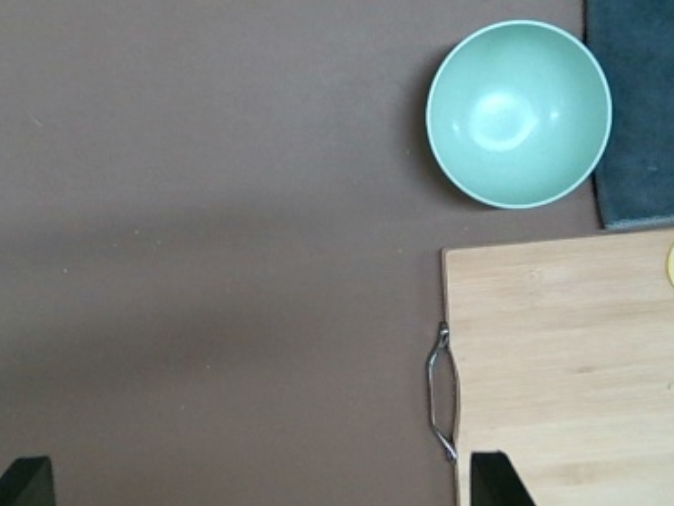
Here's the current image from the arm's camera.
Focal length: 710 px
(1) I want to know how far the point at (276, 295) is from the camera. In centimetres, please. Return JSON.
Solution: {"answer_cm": 56.6}
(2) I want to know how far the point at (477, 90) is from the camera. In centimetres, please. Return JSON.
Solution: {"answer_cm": 53.4}
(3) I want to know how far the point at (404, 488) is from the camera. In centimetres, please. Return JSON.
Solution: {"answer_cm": 59.6}
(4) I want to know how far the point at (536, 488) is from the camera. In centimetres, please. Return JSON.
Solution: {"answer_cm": 59.0}
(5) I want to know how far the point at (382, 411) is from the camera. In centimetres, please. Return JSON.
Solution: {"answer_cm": 58.5}
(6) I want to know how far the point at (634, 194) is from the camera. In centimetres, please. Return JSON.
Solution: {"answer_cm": 56.3}
